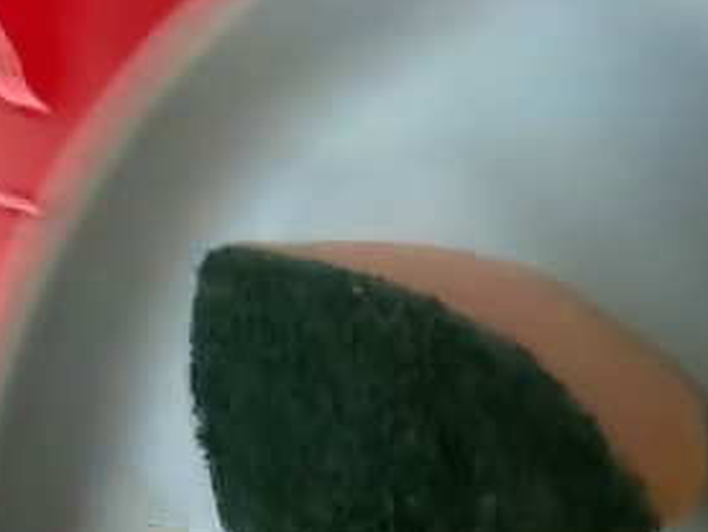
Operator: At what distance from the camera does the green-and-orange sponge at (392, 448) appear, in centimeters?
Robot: 7.8 cm.
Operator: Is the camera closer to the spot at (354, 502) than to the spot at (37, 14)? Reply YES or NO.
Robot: YES.
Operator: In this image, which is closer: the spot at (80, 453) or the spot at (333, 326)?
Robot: The spot at (333, 326).
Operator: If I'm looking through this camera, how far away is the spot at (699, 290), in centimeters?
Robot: 10.4 cm.
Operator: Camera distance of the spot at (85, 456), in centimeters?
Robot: 10.2 cm.
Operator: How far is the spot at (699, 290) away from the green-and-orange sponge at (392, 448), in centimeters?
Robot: 4.9 cm.
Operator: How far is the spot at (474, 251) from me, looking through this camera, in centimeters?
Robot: 10.3 cm.
